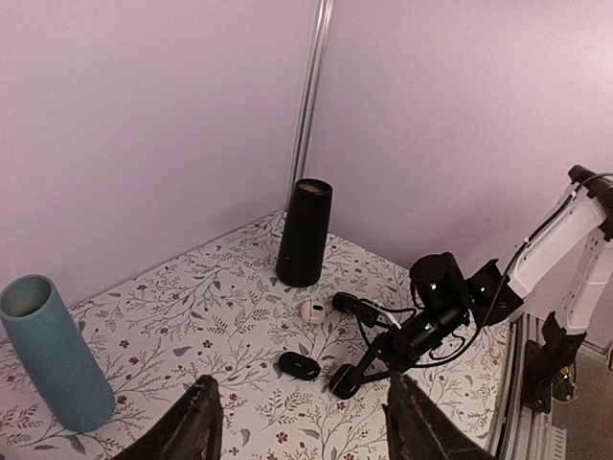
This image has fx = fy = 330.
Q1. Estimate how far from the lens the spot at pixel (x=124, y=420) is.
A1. 0.346 m

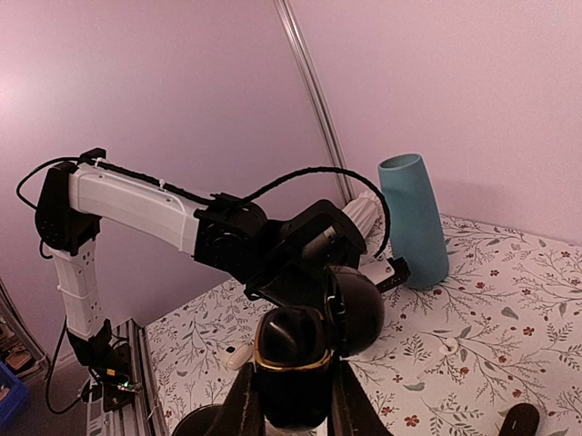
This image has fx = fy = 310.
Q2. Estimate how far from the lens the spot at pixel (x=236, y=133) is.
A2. 0.778 m

